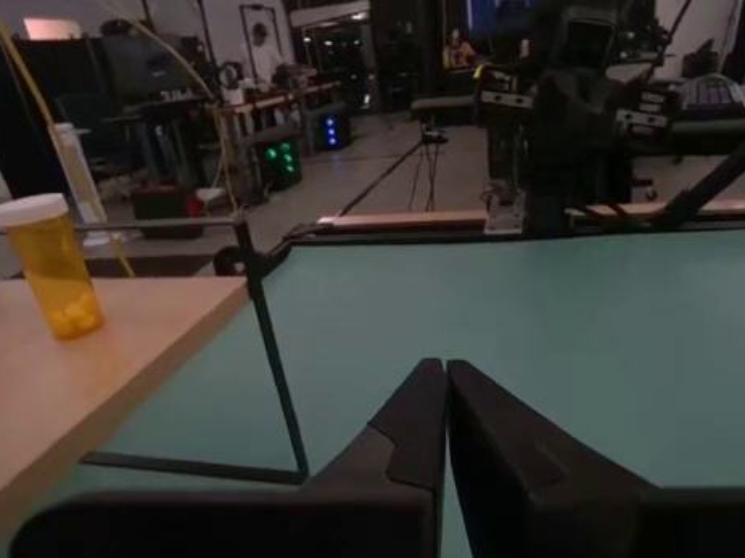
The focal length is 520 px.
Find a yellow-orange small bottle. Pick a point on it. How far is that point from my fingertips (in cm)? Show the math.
Where the fingertips would meet: at (445, 385), depth ~ 11.0 cm
Yellow-orange small bottle: at (32, 217), depth ~ 21.7 cm
Ahead = object depth - fingertip depth = 21.7 - 11.0 = 10.7 cm
Right of the fingertips ~ -16.3 cm
Down from the fingertips ~ -5.1 cm
Straight-line distance = sqrt(ahead**2 + right**2 + down**2) = sqrt(10.7**2 + (-16.3)**2 + (-5.1)**2) = 20.2 cm
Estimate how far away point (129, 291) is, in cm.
28.3
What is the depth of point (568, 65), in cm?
49.1
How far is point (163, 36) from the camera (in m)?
4.539
